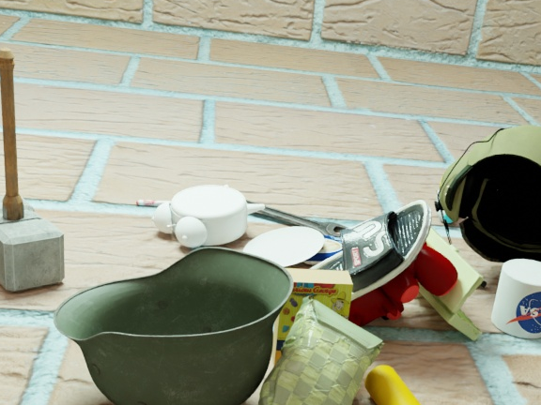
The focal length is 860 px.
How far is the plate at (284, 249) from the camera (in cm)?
140.4
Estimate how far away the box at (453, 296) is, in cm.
129.8
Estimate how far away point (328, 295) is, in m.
1.090
